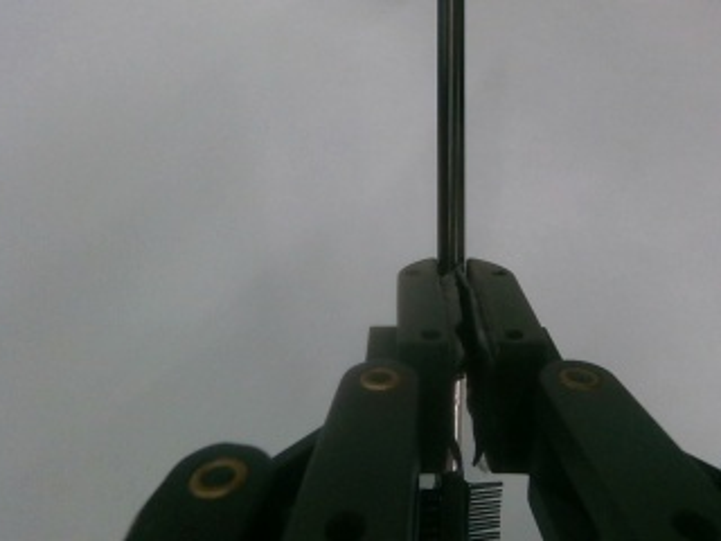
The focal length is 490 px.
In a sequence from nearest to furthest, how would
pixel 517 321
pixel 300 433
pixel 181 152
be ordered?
pixel 517 321 < pixel 300 433 < pixel 181 152

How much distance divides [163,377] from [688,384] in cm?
16.0

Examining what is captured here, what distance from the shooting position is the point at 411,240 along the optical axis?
0.522 ft

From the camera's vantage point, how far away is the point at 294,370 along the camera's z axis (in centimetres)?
14.2

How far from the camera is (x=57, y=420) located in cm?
13.4

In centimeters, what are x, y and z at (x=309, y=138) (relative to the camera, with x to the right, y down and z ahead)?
(-1.7, -4.6, 17.1)

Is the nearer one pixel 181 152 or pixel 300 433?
pixel 300 433

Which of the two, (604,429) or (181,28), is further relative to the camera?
(181,28)

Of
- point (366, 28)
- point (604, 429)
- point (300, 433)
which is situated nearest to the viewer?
point (604, 429)

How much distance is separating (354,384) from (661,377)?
0.125 metres

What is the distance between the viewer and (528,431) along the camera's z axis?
74mm

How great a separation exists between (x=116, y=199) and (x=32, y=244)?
0.026 metres

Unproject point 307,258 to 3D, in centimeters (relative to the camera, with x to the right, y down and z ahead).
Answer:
(-1.6, -0.4, 15.4)

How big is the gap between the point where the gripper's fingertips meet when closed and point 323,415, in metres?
0.053

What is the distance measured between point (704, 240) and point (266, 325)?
15.7 cm

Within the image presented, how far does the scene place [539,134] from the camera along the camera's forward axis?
17.9 centimetres

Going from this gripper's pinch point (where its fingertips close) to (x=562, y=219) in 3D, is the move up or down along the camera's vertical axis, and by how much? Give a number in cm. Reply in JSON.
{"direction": "up", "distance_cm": 2.4}

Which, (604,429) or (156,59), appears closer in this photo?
(604,429)

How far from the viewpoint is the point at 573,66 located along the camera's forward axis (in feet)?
0.633

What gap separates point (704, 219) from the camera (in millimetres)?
171

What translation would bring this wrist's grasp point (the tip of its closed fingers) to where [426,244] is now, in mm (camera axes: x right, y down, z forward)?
(1, -15, 48)

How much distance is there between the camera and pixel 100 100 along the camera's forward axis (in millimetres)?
170

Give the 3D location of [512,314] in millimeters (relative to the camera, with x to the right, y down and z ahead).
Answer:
(26, 8, 82)

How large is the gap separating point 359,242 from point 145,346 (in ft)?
0.225

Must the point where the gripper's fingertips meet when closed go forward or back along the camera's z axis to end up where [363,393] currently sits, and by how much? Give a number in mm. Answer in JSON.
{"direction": "back", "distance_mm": 42}

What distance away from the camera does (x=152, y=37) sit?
18.1 centimetres
